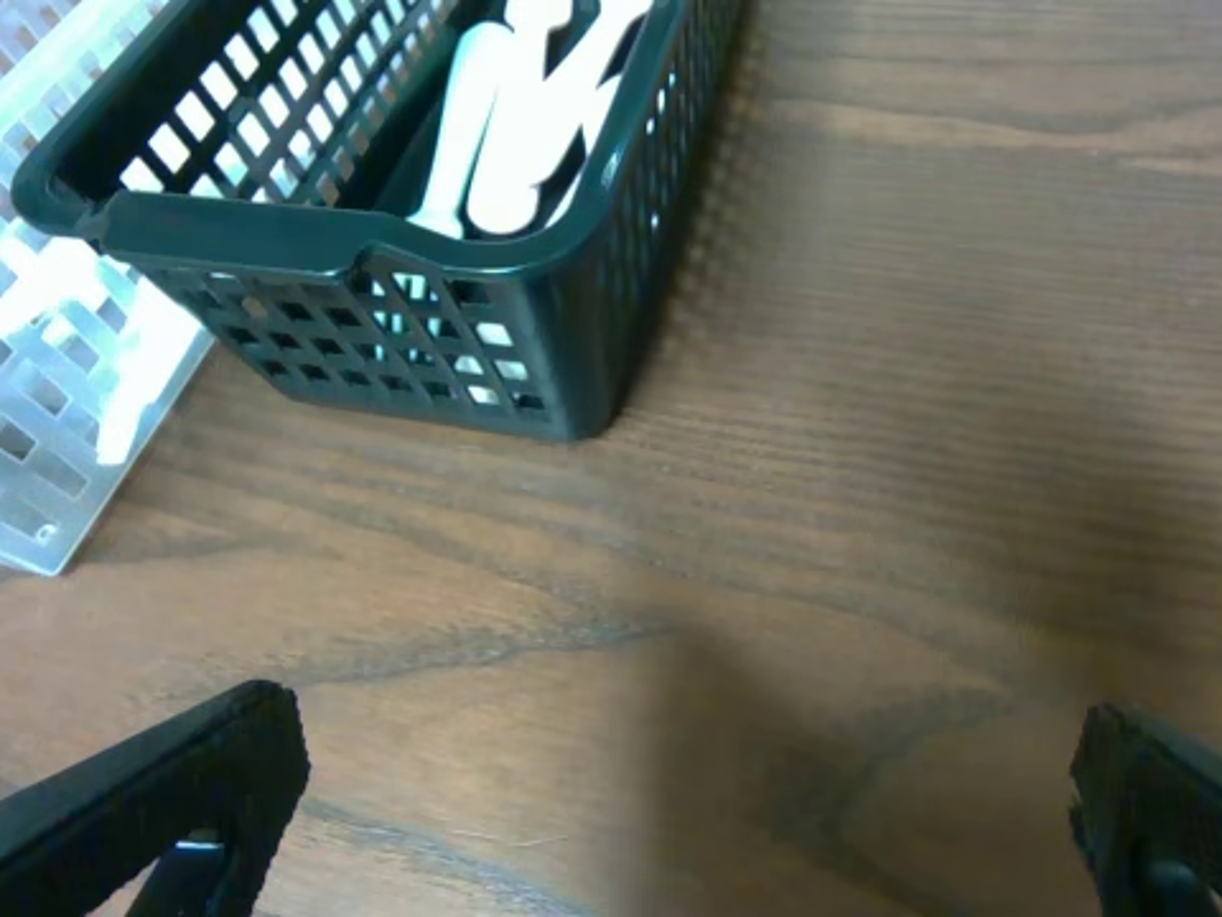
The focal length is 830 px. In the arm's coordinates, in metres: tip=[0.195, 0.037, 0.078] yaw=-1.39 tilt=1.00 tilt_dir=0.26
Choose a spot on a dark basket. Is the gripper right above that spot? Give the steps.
Dark basket: pixel (357, 243)
Going straight down, the gripper lands at: (729, 856)
Error right in the picture ≈ -0.058 m
Error up in the picture ≈ 0.087 m
Picture right, in the arm's axes = (cos(yaw), sin(yaw)) = (cos(-1.39), sin(-1.39)) = (0.180, -0.984)
Picture up, in the arm's axes = (-sin(yaw), cos(yaw)) = (0.984, 0.180)
Move = error right · picture right + error up · picture up = -0.058 · (0.180, -0.984) + 0.087 · (0.984, 0.180) = (0.075, 0.073) m
Target = tip + move = (0.195, 0.037) + (0.075, 0.073) = (0.270, 0.110) m
Distance to move = √(0.075² + 0.073²) = 0.105 m
Lined up (within 0.02 m)? 0.105 ≥ 0.02, so no
